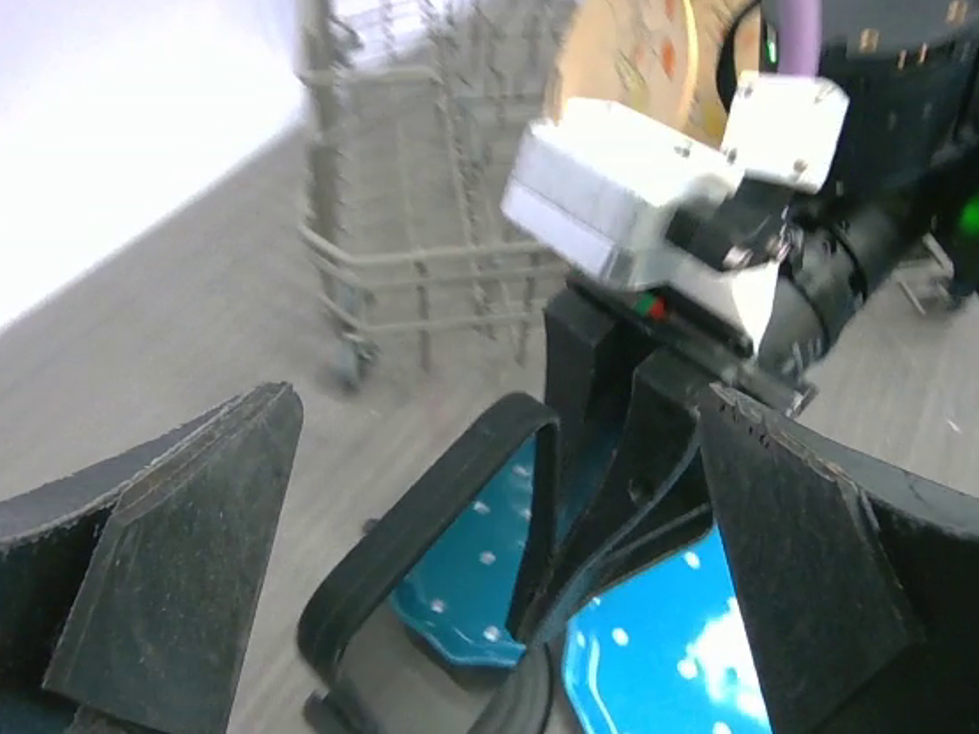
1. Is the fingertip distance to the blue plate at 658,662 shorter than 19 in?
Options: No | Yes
Yes
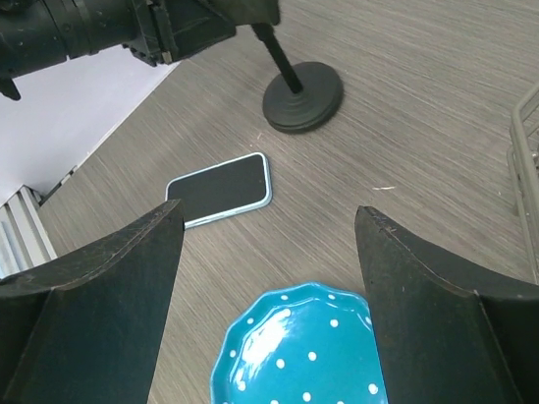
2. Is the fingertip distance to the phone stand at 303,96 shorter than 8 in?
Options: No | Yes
No
